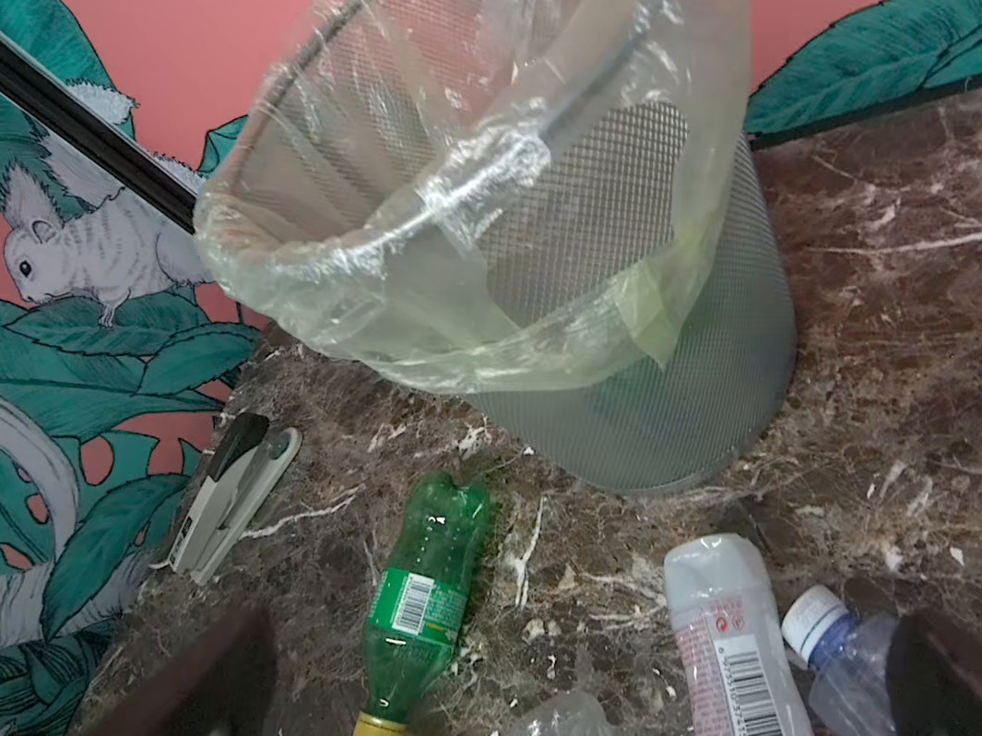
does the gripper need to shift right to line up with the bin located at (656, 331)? yep
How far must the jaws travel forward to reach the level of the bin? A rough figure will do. 168 mm
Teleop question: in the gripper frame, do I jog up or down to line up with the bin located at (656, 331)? down
